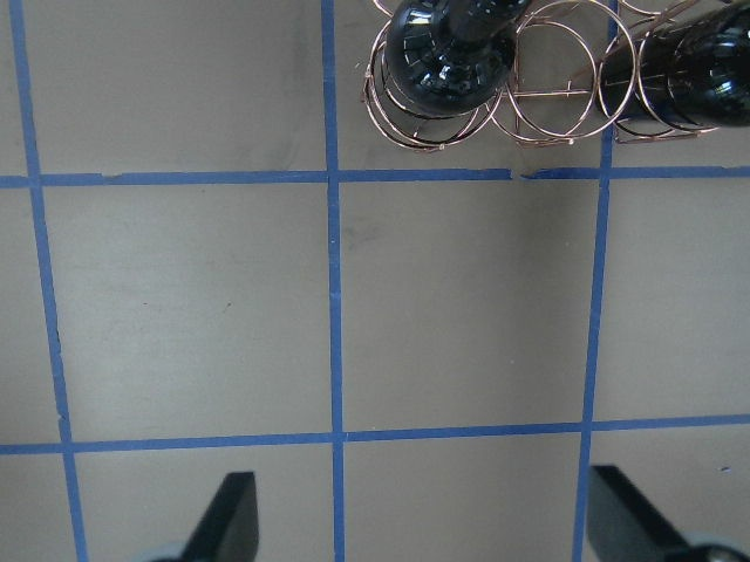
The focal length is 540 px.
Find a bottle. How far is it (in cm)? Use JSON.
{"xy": [449, 47], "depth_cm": 26.4}
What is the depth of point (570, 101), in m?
0.455
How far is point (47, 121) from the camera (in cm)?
43.4
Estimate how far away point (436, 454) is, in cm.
51.2
